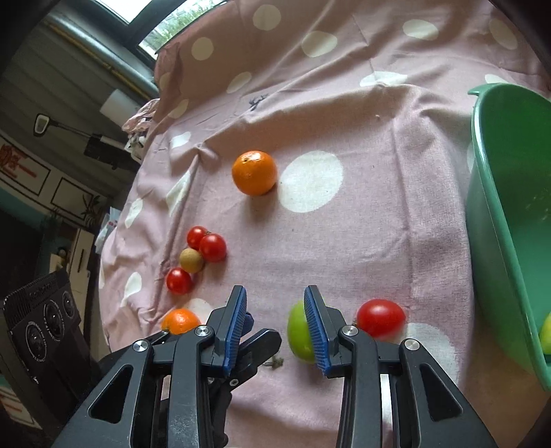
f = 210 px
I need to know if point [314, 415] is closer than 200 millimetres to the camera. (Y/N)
Y
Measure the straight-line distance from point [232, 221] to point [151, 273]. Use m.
0.160 metres
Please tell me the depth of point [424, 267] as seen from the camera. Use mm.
108 millimetres
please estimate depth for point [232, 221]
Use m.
0.230 metres
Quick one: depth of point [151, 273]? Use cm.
27.4 centimetres
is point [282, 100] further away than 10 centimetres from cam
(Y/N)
Y
